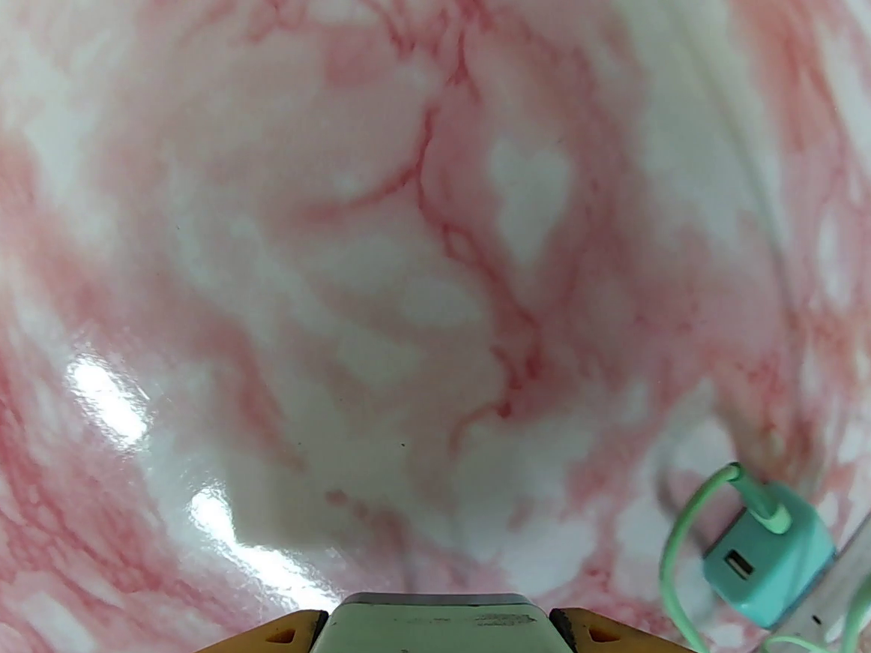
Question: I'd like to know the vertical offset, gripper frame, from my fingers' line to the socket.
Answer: A correction of 101 mm down.

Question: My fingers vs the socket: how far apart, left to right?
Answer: I'd say 198 mm right.

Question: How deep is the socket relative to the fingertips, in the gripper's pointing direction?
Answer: Around 33 mm forward.

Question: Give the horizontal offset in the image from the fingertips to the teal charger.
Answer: Should be 102 mm right.

